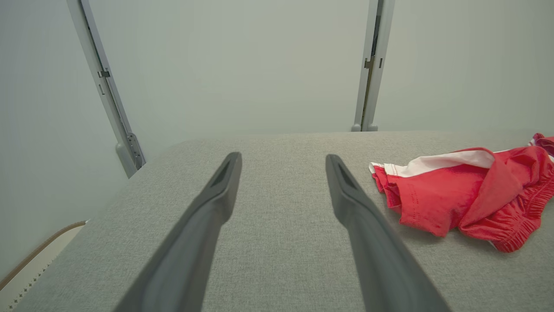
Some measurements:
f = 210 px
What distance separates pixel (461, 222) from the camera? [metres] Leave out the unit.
0.237

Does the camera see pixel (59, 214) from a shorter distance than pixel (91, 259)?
No.

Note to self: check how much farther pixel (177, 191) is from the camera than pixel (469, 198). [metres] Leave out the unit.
0.104

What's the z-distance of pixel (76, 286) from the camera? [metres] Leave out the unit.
0.220

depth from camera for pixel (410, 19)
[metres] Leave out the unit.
0.721

